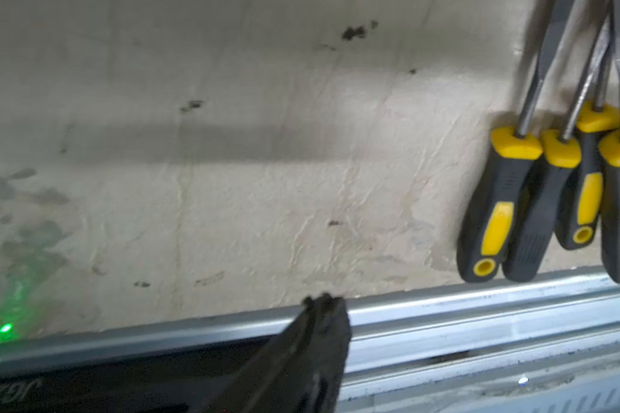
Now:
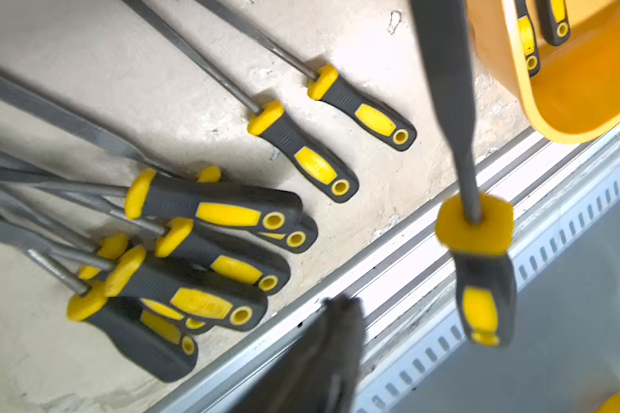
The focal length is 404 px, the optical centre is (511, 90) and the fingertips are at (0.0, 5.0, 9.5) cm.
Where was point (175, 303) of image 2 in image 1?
out of view
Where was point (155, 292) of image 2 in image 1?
out of view
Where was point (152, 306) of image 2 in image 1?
[585, 191]
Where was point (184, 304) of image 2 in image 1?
out of view
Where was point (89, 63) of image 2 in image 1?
out of view
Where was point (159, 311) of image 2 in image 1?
[586, 200]
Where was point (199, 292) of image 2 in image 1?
out of view
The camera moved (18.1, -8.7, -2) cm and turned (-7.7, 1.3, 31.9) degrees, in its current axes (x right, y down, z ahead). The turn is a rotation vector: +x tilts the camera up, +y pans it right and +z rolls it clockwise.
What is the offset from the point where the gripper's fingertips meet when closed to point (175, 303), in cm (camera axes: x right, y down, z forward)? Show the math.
Match in image 1: out of view, so can't triangulate
Depth ~ 16.4 cm
Right of the camera ~ -13.7 cm
Down from the camera ~ 8.2 cm
From the fingertips = (right, down, depth) - fingertips = (-13.7, 8.2, 16.4) - (0.0, 5.0, 9.5) = (-13.7, 3.2, 6.9) cm
Between the fingers? no
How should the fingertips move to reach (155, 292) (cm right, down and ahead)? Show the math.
Match in image 1: out of view, so can't triangulate
Depth ~ 15.9 cm
Right of the camera ~ -14.1 cm
Down from the camera ~ 7.5 cm
From the fingertips = (right, down, depth) - fingertips = (-14.1, 7.5, 15.9) - (0.0, 5.0, 9.5) = (-14.1, 2.5, 6.4) cm
Between the fingers? no
